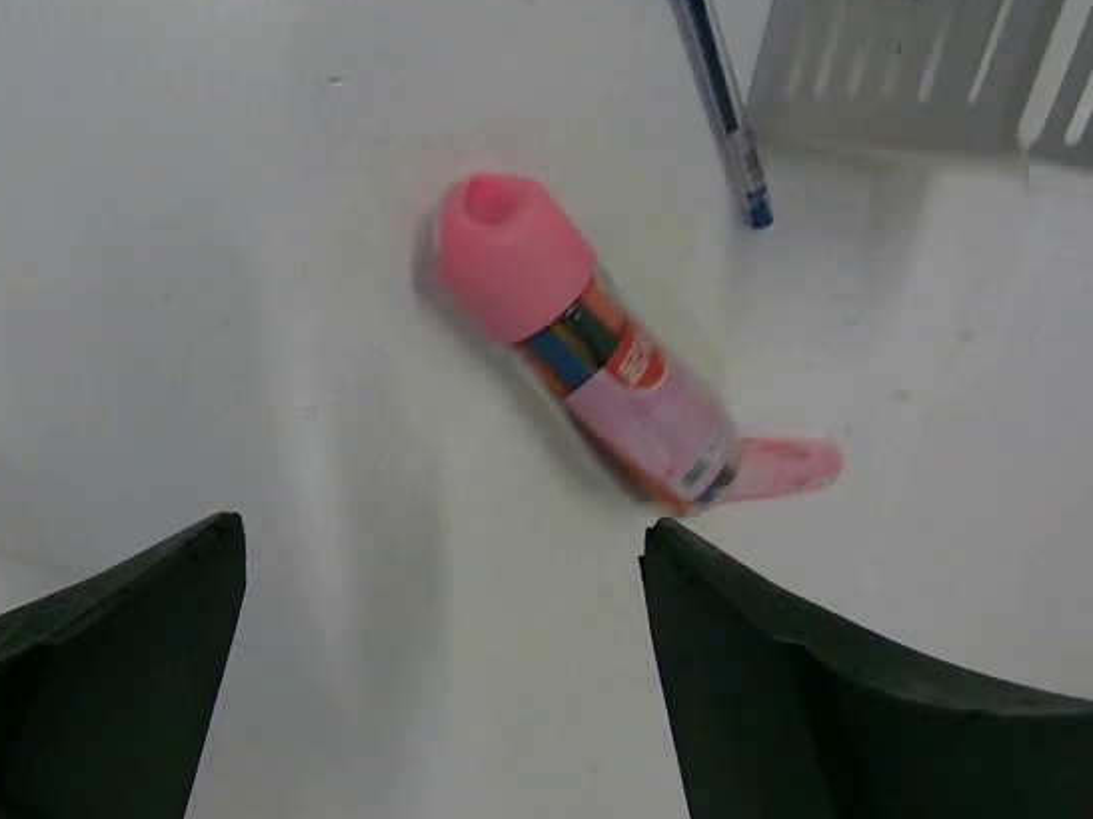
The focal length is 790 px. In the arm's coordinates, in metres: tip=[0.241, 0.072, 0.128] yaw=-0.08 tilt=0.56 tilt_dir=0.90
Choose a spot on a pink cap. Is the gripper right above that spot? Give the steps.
Pink cap: pixel (518, 262)
Going straight down, the gripper lands at: (332, 352)
Error right in the picture: about 0.049 m
Error up in the picture: about 0.033 m
Picture right, in the arm's axes = (cos(yaw), sin(yaw)) = (cos(-0.08), sin(-0.08)) = (0.997, -0.080)
Picture up, in the arm's axes = (-sin(yaw), cos(yaw)) = (0.080, 0.997)
Move = error right * picture right + error up * picture up = 0.049 * (0.997, -0.080) + 0.033 * (0.080, 0.997) = (0.051, 0.029) m
New position = tip + move = (0.241, 0.072) + (0.051, 0.029) = (0.292, 0.101) m
Length of the move = sqrt(0.051^2 + 0.029^2) = 0.059 m
Lined up (within 0.02 m)? 0.059 >= 0.02, so no
